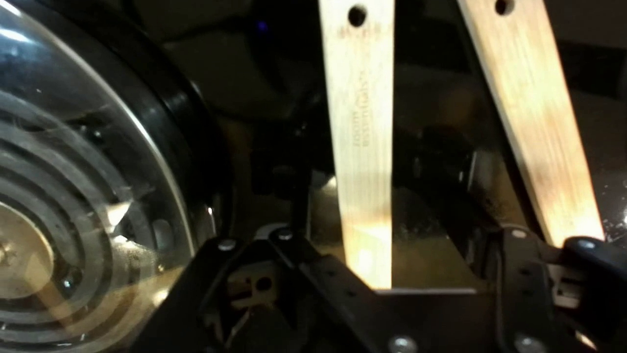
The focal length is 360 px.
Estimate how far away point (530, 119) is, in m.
0.142
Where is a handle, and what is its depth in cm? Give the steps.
Pixel: (362, 123)
Opposite edges: (332, 144), (392, 144)
Apparent span = 392 - 332 = 60 px
Physical span ≈ 2.5 cm
Depth = focal length · physical span / apparent span = 360 · 2.5 / 60 = 15.0 cm
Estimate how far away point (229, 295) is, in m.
0.109
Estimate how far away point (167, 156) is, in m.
0.123
